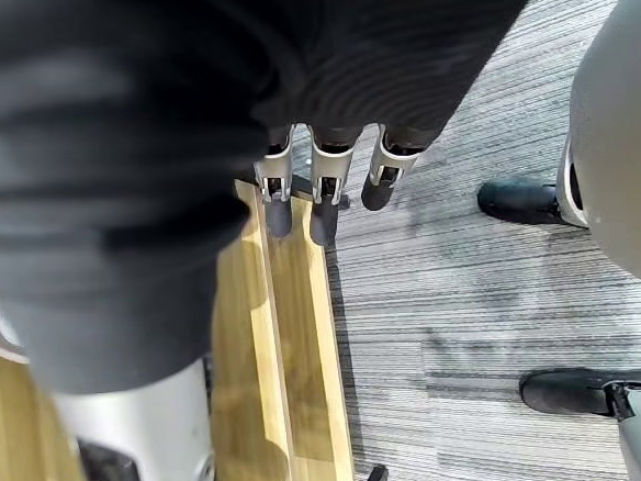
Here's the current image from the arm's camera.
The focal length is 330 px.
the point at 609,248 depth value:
0.184 m
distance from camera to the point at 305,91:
0.070 m
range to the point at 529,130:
0.527 m
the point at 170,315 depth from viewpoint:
0.050 m
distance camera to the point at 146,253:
0.044 m
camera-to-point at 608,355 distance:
0.482 m
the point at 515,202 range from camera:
0.510 m
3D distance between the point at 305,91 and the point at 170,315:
0.051 m
